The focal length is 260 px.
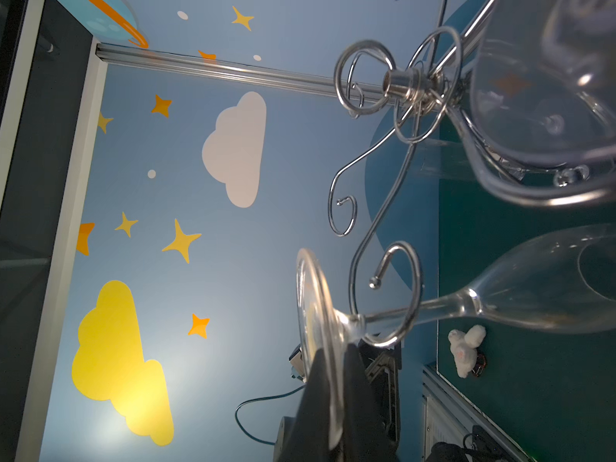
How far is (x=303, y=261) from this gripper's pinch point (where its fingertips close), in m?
0.034

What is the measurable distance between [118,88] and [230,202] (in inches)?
16.42

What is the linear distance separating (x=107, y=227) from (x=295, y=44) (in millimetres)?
644

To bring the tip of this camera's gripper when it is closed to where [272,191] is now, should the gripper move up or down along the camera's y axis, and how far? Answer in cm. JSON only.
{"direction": "up", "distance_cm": 15.0}

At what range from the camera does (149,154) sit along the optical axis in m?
0.723

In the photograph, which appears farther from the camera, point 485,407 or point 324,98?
point 324,98

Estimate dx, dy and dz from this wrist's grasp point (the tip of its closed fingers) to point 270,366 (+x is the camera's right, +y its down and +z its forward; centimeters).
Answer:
(-10.2, 28.7, 62.4)

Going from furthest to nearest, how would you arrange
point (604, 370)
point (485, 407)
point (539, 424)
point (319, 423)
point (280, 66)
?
point (280, 66) → point (485, 407) → point (539, 424) → point (604, 370) → point (319, 423)

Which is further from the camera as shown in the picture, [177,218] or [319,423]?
[177,218]

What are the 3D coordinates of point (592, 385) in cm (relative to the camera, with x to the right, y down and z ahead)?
(36.1, 18.5, 31.2)

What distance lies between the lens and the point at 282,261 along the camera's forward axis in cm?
73.0

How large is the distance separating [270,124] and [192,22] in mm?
272

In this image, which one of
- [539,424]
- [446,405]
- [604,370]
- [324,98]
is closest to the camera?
[604,370]

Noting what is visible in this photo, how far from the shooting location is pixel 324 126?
2.457 feet

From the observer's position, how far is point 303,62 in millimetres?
671

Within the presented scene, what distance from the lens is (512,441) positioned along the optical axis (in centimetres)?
43.8

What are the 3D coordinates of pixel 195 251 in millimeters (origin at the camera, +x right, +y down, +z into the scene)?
(-293, 47, 721)

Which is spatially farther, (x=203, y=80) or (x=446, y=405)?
(x=203, y=80)

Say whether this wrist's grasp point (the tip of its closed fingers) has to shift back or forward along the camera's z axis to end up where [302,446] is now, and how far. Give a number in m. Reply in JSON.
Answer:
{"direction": "back", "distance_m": 0.038}

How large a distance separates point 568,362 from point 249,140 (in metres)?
0.775

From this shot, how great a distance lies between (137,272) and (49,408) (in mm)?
336

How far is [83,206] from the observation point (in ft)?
2.341

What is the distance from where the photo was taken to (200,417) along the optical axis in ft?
2.329

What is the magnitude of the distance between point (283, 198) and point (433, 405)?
64.6 cm

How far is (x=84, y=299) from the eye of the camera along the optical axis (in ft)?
2.321

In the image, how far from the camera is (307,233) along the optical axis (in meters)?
0.736

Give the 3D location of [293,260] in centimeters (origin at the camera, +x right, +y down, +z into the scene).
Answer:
(-3.7, 7.4, 73.2)
